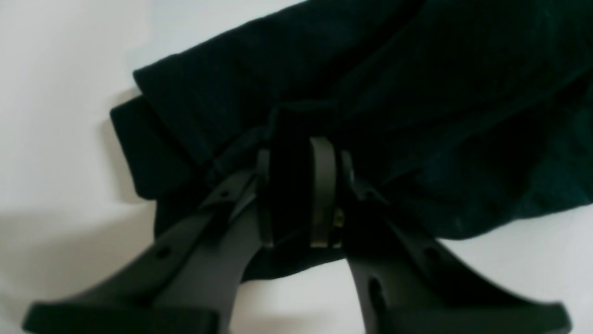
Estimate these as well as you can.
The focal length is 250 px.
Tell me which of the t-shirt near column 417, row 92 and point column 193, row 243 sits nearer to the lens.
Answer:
Point column 193, row 243.
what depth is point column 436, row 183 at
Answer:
11.2 centimetres.
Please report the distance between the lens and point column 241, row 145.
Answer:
10.9 centimetres.
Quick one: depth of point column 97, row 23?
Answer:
11.6 centimetres.
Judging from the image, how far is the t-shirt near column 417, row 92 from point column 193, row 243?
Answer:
10.1 centimetres.
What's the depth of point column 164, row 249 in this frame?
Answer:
6.1 centimetres.
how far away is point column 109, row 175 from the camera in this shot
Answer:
12.8 centimetres.
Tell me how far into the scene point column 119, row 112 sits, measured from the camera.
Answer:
11.3 centimetres.
